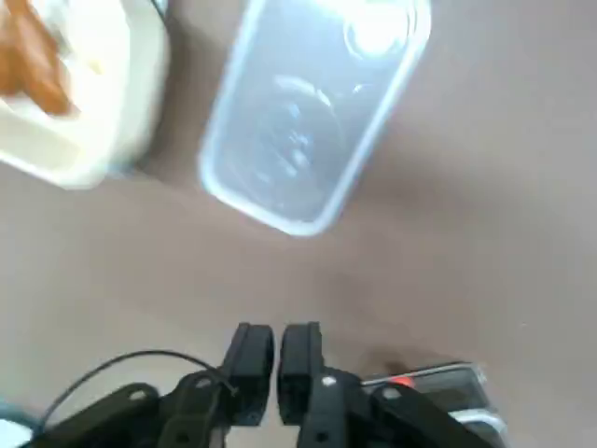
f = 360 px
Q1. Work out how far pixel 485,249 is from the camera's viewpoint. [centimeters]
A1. 27.5 cm.

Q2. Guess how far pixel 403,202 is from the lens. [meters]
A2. 0.272 m.

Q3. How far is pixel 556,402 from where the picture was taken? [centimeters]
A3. 31.6 cm.

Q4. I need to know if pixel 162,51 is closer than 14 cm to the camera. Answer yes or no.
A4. No.

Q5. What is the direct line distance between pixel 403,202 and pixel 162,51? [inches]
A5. 7.5 in.

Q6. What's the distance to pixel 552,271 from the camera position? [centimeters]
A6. 27.2 cm.

